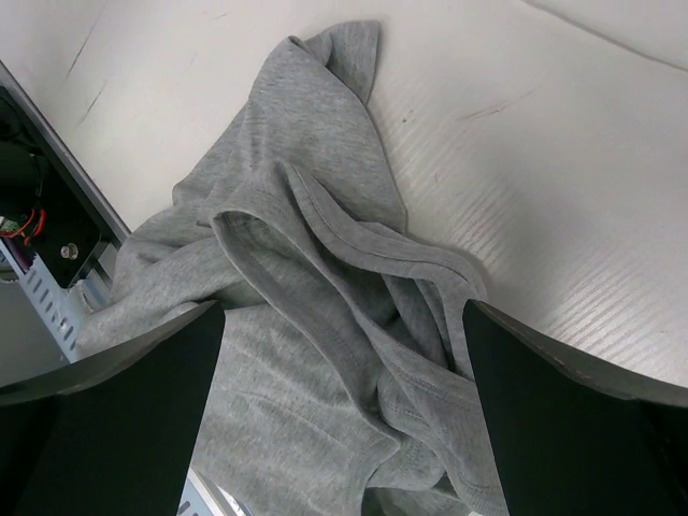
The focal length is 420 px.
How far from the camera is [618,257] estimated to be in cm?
20.7

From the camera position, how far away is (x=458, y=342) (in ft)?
0.601

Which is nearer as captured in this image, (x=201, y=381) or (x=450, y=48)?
(x=201, y=381)

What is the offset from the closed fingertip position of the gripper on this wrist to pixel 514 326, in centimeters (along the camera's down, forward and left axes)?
(0.0, -3.3, -4.8)

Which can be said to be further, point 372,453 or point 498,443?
point 372,453

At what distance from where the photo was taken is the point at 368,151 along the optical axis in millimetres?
239

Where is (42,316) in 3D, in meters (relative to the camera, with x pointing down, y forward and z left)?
(0.048, 0.372, 0.271)

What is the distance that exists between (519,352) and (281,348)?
0.152 metres

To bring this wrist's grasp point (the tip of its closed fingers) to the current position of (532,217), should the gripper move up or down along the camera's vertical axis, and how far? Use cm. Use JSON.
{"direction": "up", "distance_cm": 4.2}

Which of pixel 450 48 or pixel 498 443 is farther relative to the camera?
pixel 450 48

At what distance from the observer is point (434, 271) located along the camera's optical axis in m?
0.185

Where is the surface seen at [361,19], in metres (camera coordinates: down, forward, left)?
(-0.148, 0.252, -0.010)

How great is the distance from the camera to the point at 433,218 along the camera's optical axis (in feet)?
0.790

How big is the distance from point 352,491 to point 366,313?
0.111m

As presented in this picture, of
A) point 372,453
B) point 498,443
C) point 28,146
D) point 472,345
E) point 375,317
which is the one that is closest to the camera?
point 498,443

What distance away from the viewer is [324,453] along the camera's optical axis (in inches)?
9.82

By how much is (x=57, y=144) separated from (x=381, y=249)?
1.042ft

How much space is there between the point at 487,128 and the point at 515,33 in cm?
5.0

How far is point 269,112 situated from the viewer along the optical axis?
0.261 m

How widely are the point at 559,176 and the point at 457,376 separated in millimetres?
117

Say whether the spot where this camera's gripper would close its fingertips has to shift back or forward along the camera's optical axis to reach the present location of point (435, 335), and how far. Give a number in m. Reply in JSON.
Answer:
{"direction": "forward", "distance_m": 0.045}

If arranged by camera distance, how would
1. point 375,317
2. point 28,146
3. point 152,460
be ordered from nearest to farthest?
point 152,460
point 375,317
point 28,146

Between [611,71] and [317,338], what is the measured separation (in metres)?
0.195

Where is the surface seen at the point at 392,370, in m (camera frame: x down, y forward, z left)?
(0.049, 0.193, -0.022)

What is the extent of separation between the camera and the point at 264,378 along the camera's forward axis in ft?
0.797

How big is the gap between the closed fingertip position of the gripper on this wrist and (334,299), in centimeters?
7.0

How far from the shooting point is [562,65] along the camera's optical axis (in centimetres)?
21.3
